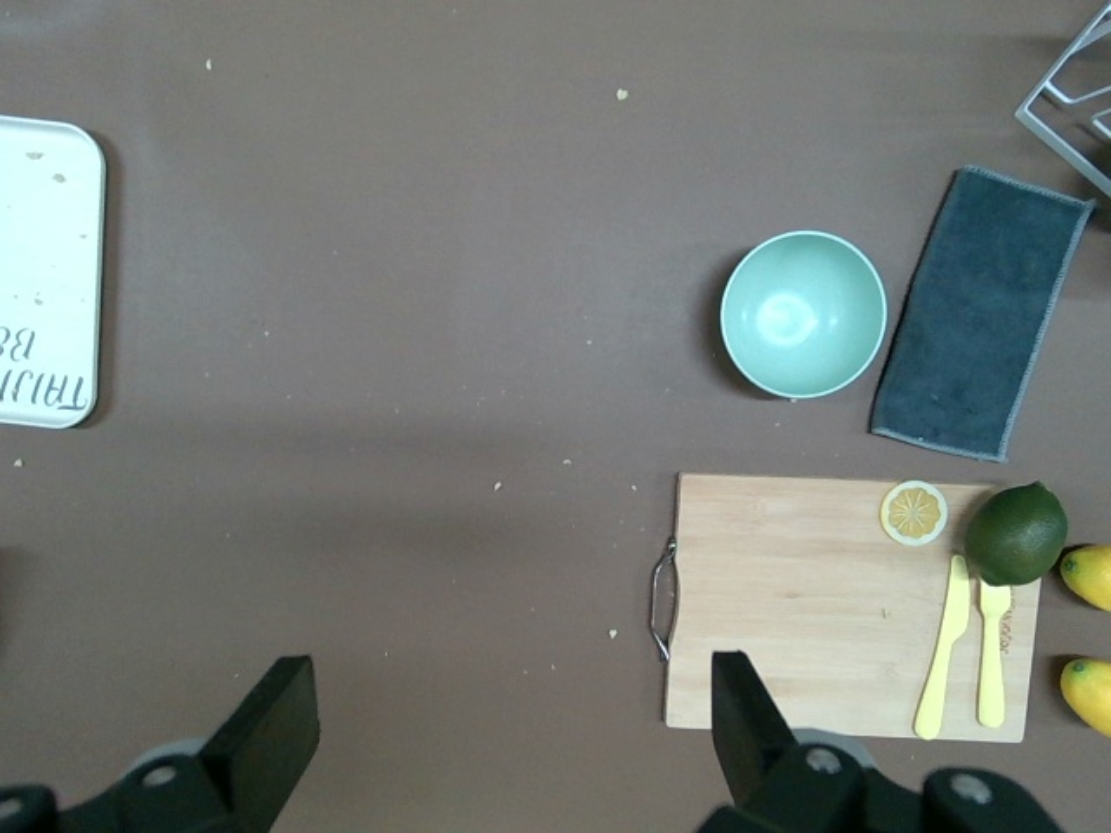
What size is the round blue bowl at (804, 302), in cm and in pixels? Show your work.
Actual size ≈ 13.4 cm
Edges: (803, 231), (803, 396)
Apparent size = 396 - 231 = 165 px
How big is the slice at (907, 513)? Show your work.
Actual size ≈ 5.9 cm
Edges: (880, 513), (946, 513)
Apparent size = 946 - 880 = 66 px
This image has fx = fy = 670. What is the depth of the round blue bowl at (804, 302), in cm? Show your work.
Distance from the camera = focal length * actual size / apparent size = 670 * 13.4 / 165 = 54.4 cm
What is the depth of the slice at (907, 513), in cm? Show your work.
Distance from the camera = focal length * actual size / apparent size = 670 * 5.9 / 66 = 59.9 cm
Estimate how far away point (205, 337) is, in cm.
60.0
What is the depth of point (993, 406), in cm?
59.1
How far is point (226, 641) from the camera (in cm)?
62.6
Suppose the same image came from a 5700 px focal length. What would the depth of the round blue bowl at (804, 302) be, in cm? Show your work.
Distance from the camera = focal length * actual size / apparent size = 5700 * 13.4 / 165 = 462.9 cm
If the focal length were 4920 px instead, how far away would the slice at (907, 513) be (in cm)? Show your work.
Distance from the camera = focal length * actual size / apparent size = 4920 * 5.9 / 66 = 439.8 cm
